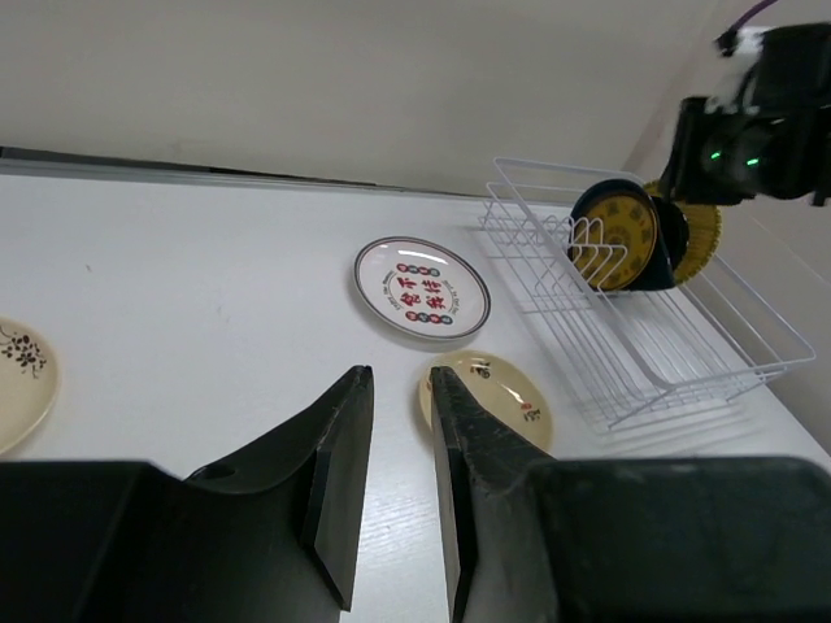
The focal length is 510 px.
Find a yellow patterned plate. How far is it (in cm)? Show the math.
Position in the image: (618, 213)
Edges: (613, 181), (613, 290)
Span in pixels = 290 - 181 = 109 px
Physical span ≈ 15.8 cm
Distance from the camera = focal length · physical span / span in pixels = 510 · 15.8 / 109 = 73.9 cm
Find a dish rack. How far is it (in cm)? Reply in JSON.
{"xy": [618, 364], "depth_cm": 66.9}
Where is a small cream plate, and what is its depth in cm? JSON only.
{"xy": [500, 388], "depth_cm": 56.5}
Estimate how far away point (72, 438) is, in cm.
38.4
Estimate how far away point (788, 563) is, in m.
0.03
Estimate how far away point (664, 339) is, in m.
0.75
